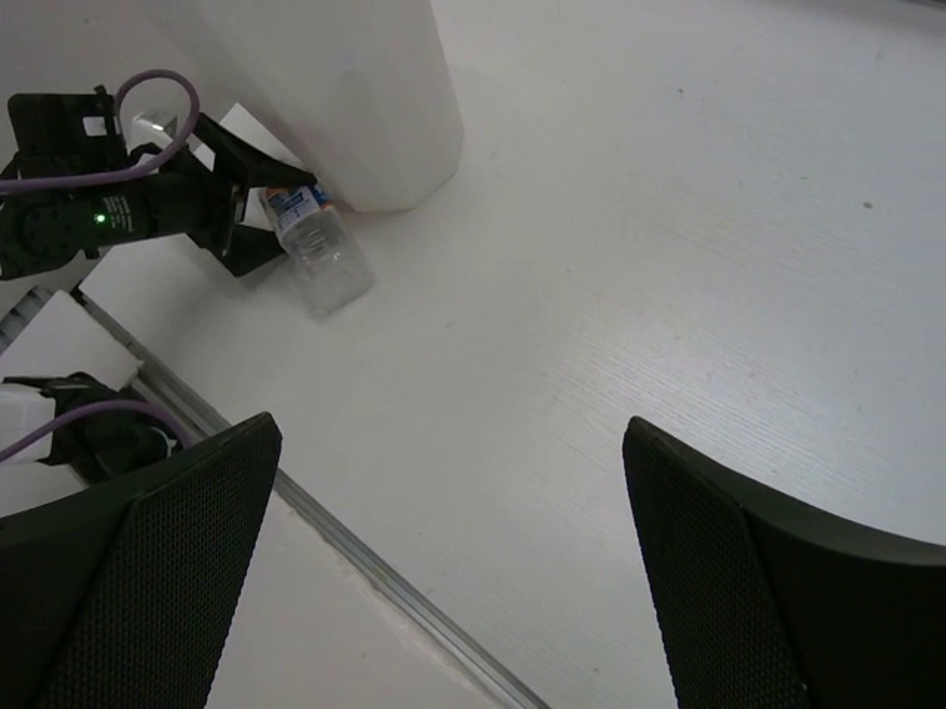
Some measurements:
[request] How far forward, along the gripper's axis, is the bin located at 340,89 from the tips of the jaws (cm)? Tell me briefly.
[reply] The axial distance from the jaws to the bin located at 340,89 is 36 centimetres.
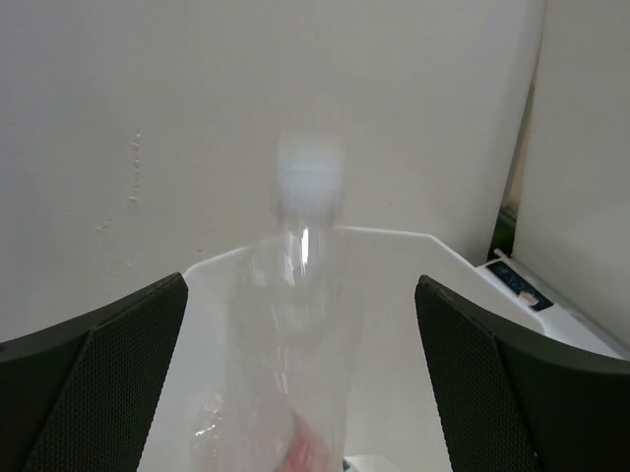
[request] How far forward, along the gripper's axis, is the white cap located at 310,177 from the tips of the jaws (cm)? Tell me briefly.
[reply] The axial distance from the jaws to the white cap located at 310,177 is 28 centimetres.
